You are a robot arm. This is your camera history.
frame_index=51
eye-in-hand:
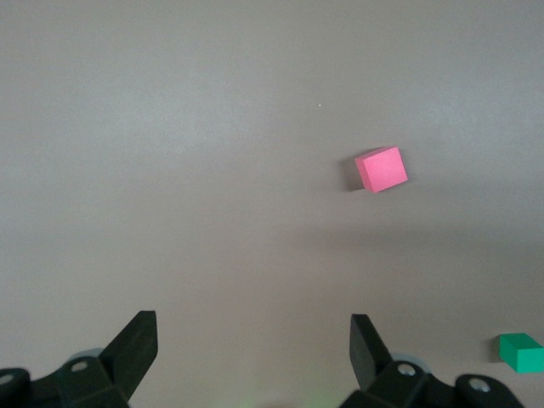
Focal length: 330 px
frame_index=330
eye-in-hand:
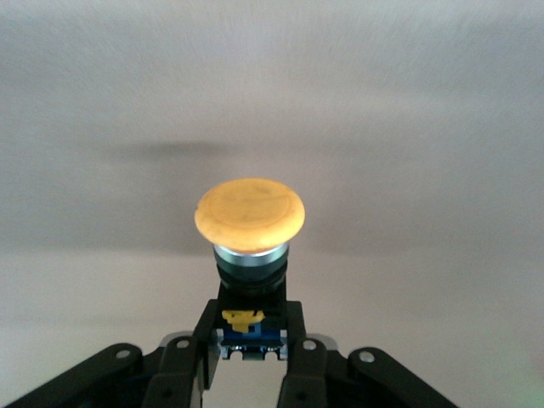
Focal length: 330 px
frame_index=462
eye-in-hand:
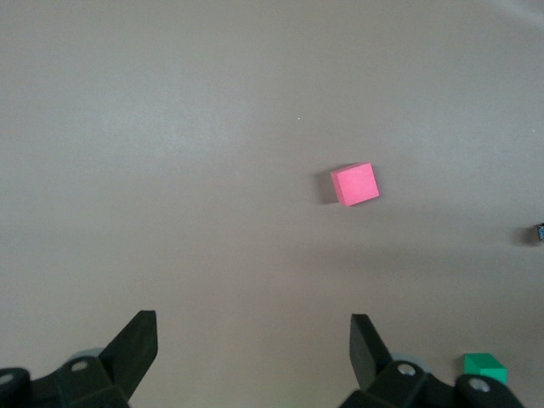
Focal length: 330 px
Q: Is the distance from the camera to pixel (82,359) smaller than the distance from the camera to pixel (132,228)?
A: yes
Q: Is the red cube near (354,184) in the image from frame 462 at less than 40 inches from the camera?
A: yes
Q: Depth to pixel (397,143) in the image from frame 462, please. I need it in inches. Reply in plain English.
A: The camera is separated from pixel (397,143) in the image from frame 462 by 23.7 inches.
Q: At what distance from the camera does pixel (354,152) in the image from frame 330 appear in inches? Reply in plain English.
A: Judging by eye, pixel (354,152) in the image from frame 330 is 8.0 inches from the camera.
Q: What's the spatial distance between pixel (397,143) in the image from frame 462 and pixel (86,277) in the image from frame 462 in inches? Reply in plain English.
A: A string stretched from pixel (397,143) in the image from frame 462 to pixel (86,277) in the image from frame 462 would measure 25.4 inches.
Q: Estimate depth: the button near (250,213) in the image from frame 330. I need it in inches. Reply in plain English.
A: The button near (250,213) in the image from frame 330 appears at a camera distance of 4.3 inches.
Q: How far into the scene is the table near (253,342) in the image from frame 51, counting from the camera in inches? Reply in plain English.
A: Relative to the camera, the table near (253,342) in the image from frame 51 sits at a depth of 26.2 inches.
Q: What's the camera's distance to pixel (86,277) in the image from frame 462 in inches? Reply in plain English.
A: The camera depth at pixel (86,277) in the image from frame 462 is 25.1 inches.
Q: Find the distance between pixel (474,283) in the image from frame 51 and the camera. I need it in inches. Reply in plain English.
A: From where the picture was taken, pixel (474,283) in the image from frame 51 is about 24.9 inches away.
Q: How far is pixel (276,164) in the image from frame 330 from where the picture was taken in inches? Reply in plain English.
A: The z-distance from the camera to pixel (276,164) in the image from frame 330 is 8.1 inches.
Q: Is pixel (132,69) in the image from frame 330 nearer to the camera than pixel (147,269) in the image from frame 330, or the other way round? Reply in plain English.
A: Weighing pixel (147,269) in the image from frame 330 against pixel (132,69) in the image from frame 330 for camera distance, the nearer is pixel (132,69) in the image from frame 330.
